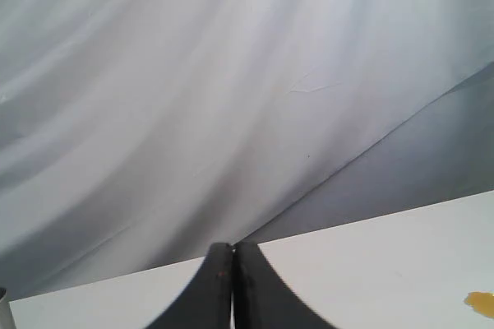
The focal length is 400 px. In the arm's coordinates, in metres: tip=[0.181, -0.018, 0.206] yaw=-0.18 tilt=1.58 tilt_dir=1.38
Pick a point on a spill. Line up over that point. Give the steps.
Spill: pixel (482, 303)
Where the gripper would land: below the picture
Error right in the picture ~ 0.173 m
Error up in the picture ~ 0.181 m
Picture right, in the arm's axes = (cos(yaw), sin(yaw)) = (cos(-0.18), sin(-0.18)) = (0.984, -0.179)
Picture up, in the arm's axes = (-sin(yaw), cos(yaw)) = (0.179, 0.984)
Move = error right * picture right + error up * picture up = 0.173 * (0.984, -0.179) + 0.181 * (0.179, 0.984) = (0.203, 0.147) m
New position = tip + move = (0.181, -0.018) + (0.203, 0.147) = (0.384, 0.129) m
Length of the move = sqrt(0.203**2 + 0.147**2) = 0.251 m
Lined up to begin with (within 0.02 m)? 0.251 >= 0.02, so no
